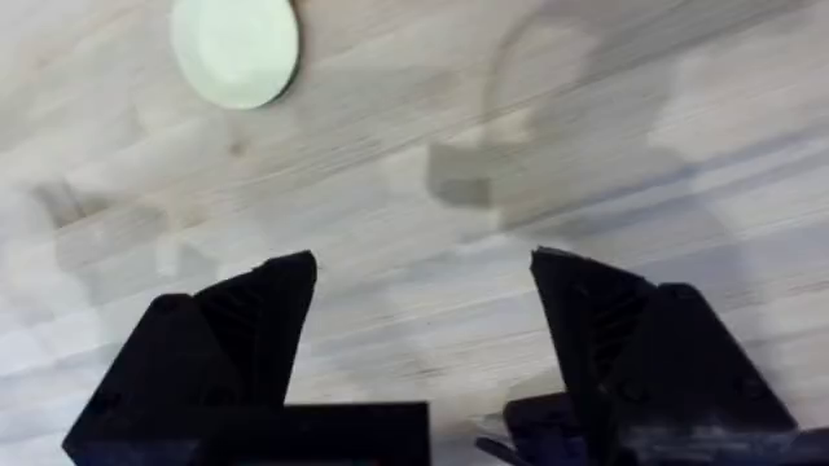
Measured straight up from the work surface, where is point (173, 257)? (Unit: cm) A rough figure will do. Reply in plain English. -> It's 0 cm up.
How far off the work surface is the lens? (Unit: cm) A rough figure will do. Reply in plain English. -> The camera is at 38 cm.
